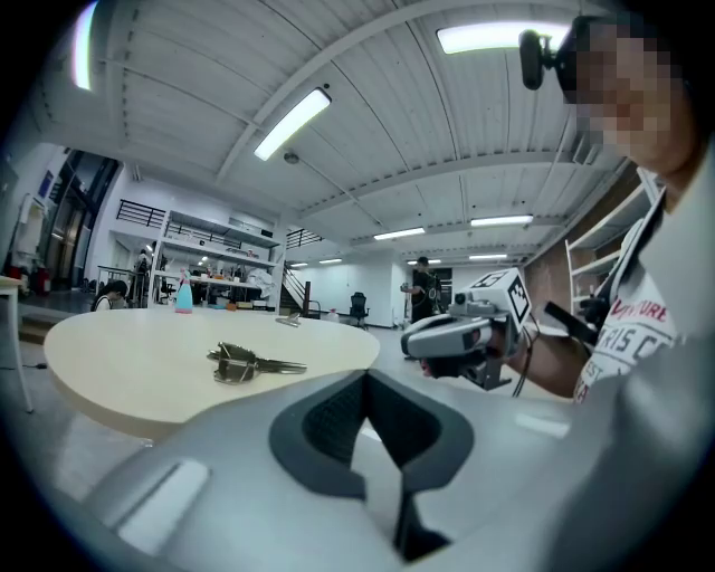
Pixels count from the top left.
### I need the depth offset of pixel [461, 203] relative to pixel [263, 150], please. Answer in cm.
125

### Assess if pixel [344, 304] is at a larger distance from the camera than pixel [397, 192].
yes

### Pixel [344, 304] is how far from pixel [403, 222]? Answer in cm.
287

